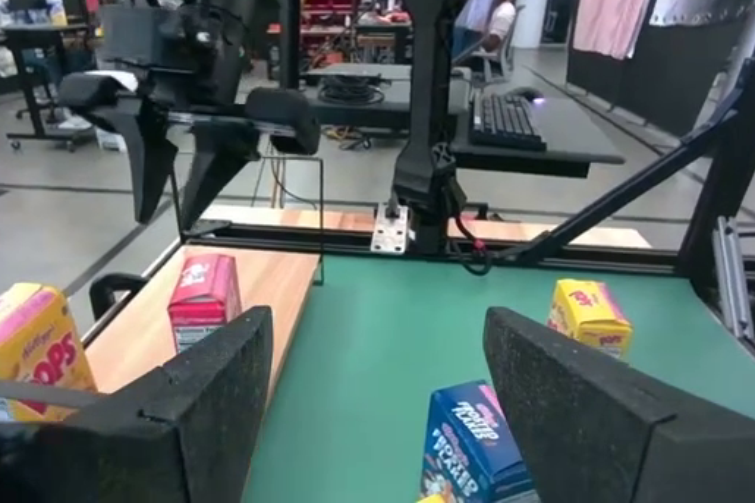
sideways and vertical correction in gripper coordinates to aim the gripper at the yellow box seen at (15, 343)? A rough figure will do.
left 22 cm; down 11 cm
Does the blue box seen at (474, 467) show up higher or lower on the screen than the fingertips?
lower
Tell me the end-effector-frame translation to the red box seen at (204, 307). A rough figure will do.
left 10 cm; down 10 cm; forward 20 cm
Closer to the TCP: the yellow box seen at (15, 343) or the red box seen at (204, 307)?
the red box
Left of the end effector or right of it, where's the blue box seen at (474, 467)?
right
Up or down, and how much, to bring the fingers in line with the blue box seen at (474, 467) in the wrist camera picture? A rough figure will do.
down 16 cm
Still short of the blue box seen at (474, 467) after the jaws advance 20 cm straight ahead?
no
